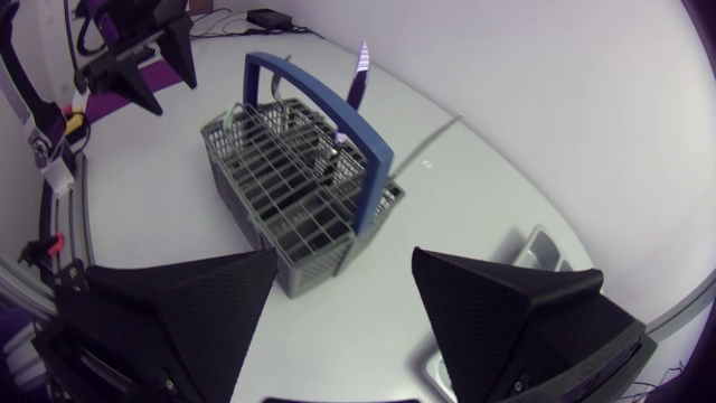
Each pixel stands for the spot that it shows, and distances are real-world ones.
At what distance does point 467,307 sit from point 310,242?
0.167m

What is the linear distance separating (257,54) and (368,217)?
0.202 metres

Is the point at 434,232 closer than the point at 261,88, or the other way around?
the point at 434,232

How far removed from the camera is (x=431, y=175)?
1.598ft

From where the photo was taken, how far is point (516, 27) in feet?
1.408

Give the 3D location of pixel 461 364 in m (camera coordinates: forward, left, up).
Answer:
(0.063, -0.037, -0.058)

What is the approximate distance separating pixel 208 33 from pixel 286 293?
3.578 feet

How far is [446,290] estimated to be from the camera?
7.7 cm

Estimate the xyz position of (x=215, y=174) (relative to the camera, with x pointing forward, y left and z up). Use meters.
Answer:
(0.306, 0.176, 0.019)

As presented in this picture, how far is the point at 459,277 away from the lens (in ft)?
0.229

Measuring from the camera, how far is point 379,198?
0.202 metres

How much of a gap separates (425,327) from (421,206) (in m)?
0.207

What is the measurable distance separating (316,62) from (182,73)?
56.9 cm

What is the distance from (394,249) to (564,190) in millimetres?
552

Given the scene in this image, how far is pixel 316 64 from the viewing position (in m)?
0.713

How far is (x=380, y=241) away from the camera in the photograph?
36.8cm

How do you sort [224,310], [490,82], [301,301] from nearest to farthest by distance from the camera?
1. [224,310]
2. [301,301]
3. [490,82]

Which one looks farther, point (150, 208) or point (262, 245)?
point (150, 208)

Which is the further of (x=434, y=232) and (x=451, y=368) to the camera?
(x=434, y=232)

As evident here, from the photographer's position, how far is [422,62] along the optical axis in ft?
2.221

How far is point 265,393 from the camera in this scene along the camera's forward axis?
8.01 inches

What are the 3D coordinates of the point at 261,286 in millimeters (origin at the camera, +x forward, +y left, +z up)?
(86, 32, -36)

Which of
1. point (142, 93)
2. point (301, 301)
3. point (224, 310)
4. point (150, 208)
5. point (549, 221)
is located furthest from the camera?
point (549, 221)
